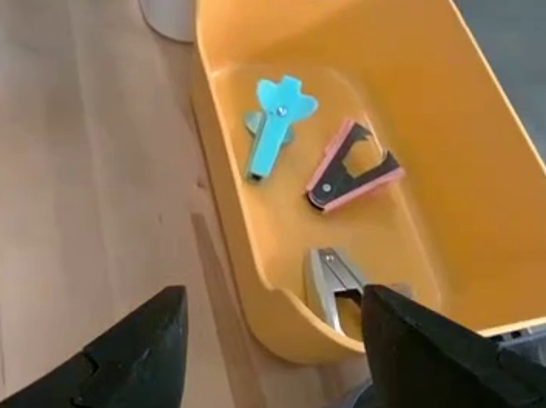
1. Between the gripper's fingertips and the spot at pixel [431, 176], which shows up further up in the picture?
The spot at pixel [431, 176]
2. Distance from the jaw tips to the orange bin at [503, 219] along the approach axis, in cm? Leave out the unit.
13.0
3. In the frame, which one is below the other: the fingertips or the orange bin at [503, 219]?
The fingertips
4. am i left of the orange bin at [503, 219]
Yes
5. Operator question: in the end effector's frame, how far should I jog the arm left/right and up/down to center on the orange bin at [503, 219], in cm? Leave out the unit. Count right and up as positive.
(11.9, -3.0)
